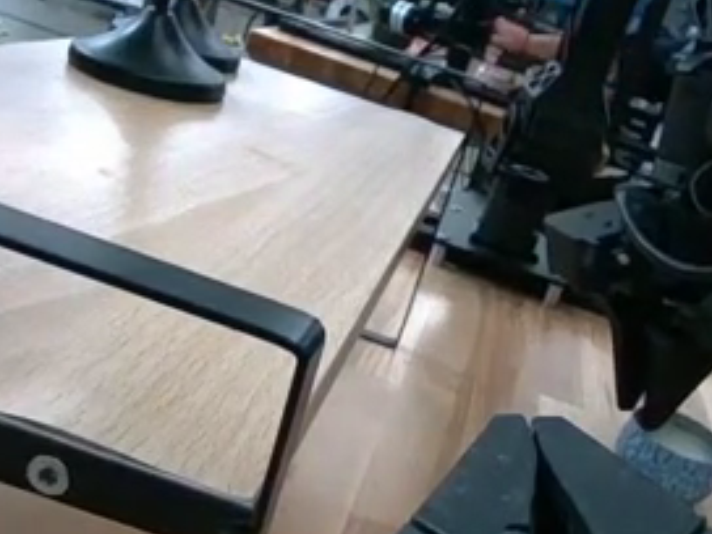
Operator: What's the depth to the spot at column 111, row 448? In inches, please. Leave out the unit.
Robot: 6
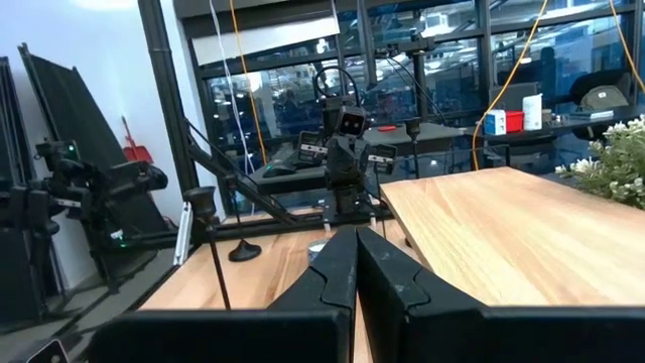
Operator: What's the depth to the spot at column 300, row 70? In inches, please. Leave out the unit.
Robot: 134
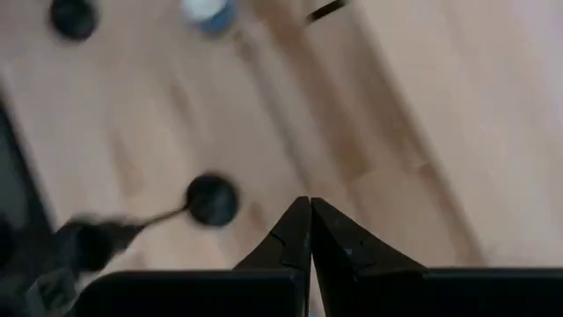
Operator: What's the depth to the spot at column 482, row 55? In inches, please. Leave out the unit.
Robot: 8
